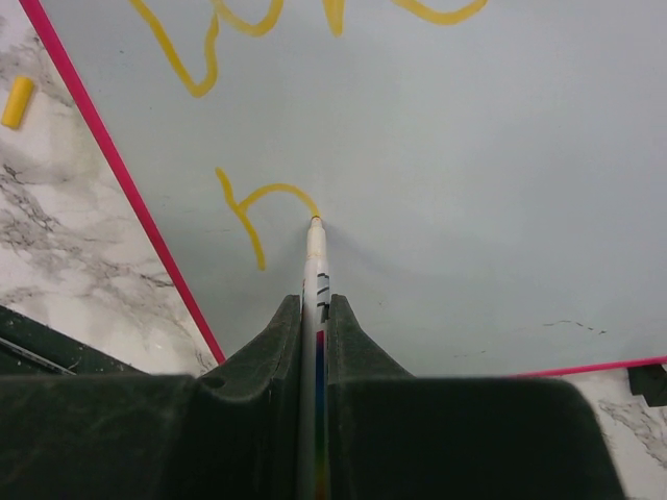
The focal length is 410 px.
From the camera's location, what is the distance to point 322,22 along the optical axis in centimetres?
13.8

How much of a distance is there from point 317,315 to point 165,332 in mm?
223

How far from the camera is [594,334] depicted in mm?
250

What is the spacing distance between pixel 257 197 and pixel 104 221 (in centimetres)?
20.8

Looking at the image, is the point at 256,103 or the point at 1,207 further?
the point at 1,207

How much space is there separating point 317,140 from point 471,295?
0.122 meters

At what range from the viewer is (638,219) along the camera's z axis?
0.197 meters

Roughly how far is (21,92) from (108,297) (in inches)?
7.28

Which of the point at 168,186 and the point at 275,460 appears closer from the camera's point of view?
the point at 275,460

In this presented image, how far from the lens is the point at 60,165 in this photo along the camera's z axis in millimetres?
329

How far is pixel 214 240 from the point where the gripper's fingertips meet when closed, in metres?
0.071

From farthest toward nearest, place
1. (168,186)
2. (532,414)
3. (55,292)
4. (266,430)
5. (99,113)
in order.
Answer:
1. (55,292)
2. (168,186)
3. (99,113)
4. (266,430)
5. (532,414)

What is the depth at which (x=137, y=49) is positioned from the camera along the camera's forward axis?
0.140m

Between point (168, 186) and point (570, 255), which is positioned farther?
point (570, 255)

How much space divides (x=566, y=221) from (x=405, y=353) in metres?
0.117

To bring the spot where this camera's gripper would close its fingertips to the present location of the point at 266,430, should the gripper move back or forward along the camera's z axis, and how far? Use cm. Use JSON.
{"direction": "back", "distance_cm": 8.1}

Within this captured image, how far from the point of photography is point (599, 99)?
15.9cm

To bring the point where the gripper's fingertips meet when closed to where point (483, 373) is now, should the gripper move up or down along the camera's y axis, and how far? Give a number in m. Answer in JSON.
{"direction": "down", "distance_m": 0.060}

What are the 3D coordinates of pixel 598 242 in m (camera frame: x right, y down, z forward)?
(0.132, -0.005, 0.204)

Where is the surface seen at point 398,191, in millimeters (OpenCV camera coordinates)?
(27, -27, 180)

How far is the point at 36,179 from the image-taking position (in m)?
0.330

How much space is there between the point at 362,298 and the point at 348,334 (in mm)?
116

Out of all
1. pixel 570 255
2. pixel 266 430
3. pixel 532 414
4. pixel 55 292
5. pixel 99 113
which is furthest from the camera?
pixel 55 292

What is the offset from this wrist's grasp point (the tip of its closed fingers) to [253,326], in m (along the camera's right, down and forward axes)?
(-0.040, 0.022, 0.080)

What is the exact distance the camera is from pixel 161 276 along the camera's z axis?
31.6 cm

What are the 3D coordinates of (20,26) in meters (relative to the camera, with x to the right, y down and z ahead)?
(-0.266, -0.190, 0.342)

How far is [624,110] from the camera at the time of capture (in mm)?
163
